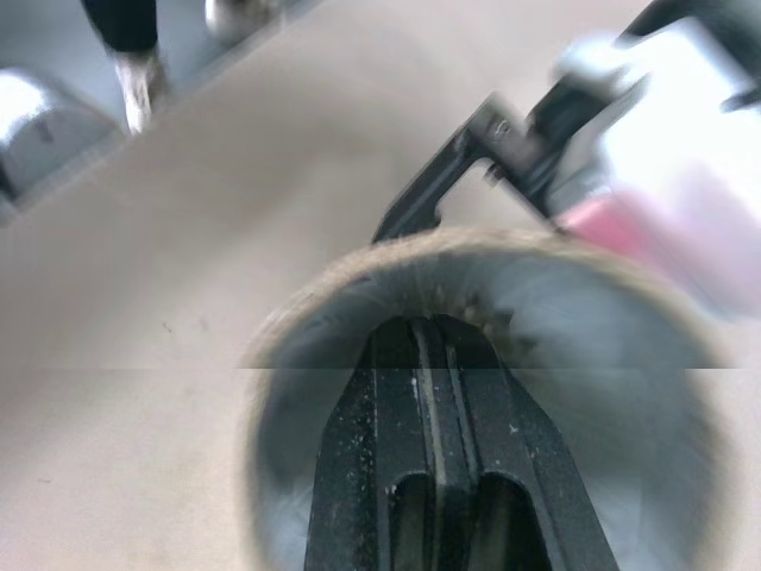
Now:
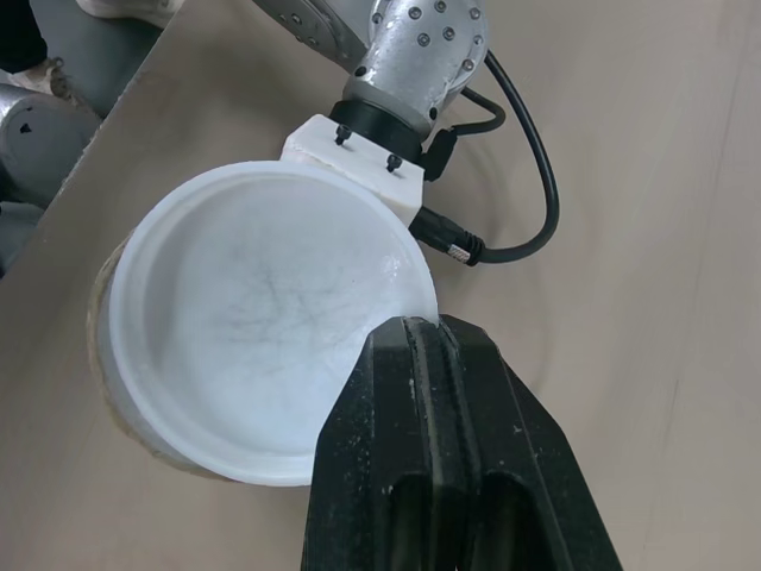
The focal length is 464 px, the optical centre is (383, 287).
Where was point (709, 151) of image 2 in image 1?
out of view
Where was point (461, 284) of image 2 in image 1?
hidden
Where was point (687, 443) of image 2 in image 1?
out of view
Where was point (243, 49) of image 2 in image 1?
[285, 121]
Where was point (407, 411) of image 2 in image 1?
on the gripper
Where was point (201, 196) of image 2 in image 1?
moved
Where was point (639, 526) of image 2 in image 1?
out of view
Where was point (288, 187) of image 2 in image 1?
moved
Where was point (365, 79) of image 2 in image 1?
moved
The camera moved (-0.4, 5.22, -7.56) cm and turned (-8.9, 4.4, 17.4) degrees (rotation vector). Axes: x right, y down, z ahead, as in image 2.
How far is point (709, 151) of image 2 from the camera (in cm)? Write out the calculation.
Same point in image 1: out of view, so can't triangulate
Depth ≈ 35.3 cm
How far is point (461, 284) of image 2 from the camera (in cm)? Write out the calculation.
Same point in image 1: hidden, so can't triangulate
Depth ≈ 27.8 cm
